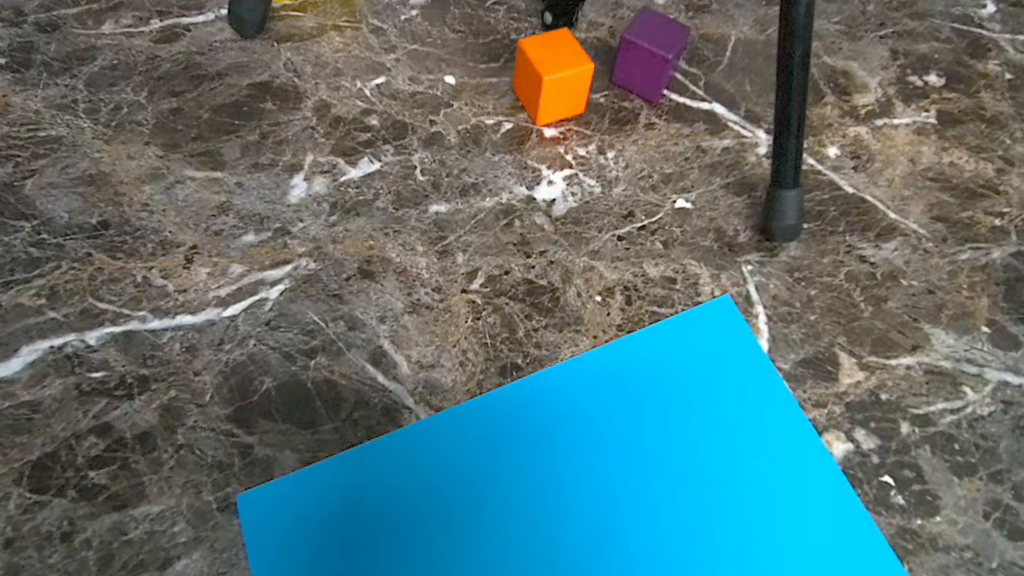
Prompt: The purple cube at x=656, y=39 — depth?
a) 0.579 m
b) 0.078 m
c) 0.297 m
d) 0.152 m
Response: c) 0.297 m

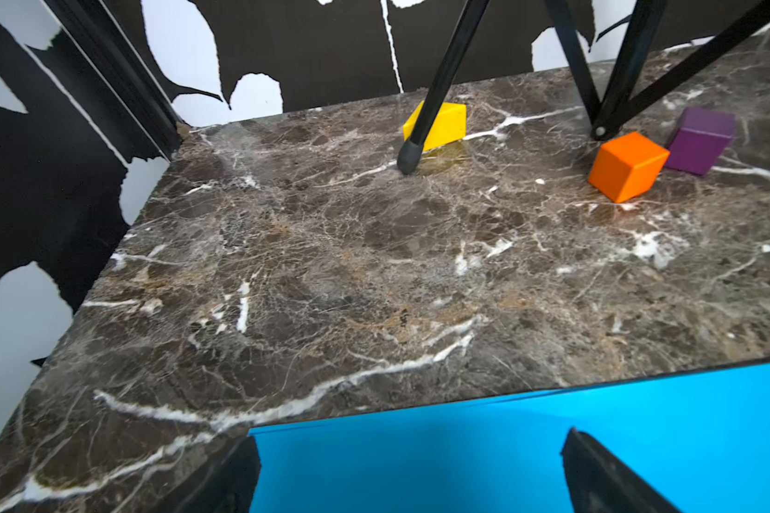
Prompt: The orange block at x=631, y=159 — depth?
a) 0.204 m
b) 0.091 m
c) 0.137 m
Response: a) 0.204 m

